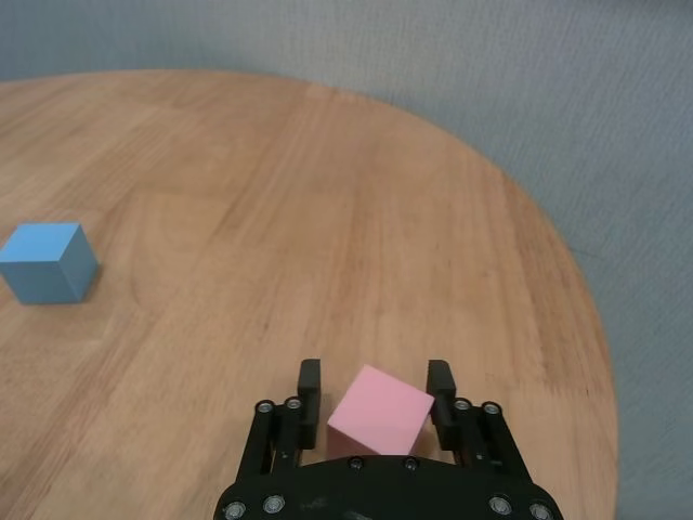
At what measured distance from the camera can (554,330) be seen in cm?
22.8

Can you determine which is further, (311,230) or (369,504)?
(311,230)

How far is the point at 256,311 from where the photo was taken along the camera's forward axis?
0.227m

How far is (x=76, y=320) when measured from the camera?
0.216 m

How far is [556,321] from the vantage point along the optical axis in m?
0.233

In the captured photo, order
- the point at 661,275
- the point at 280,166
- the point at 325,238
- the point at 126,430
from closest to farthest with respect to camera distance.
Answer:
the point at 126,430 → the point at 325,238 → the point at 280,166 → the point at 661,275

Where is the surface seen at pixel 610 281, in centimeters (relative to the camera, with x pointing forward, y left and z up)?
(47.3, -29.4, -2.1)

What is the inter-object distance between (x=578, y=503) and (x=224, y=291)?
0.190 m

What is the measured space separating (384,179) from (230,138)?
14.2cm

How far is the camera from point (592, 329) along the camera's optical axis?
0.230 metres

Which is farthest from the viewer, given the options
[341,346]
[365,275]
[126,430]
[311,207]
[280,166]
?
[280,166]

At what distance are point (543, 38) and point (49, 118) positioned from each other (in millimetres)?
438

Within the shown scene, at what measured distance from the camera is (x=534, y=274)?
261 millimetres

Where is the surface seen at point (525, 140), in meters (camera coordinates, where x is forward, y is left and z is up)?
(0.419, -0.177, 0.121)

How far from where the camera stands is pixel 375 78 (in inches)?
17.53

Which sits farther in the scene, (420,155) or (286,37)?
(286,37)

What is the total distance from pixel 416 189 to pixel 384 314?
13.0 centimetres

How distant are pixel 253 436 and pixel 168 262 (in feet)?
0.508

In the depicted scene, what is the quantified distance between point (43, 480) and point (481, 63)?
1.407 ft

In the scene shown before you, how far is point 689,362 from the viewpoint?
19.37 inches

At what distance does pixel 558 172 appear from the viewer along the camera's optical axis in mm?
425

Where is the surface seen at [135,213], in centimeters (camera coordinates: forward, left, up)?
(28.4, 14.0, 3.2)

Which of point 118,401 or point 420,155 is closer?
point 118,401
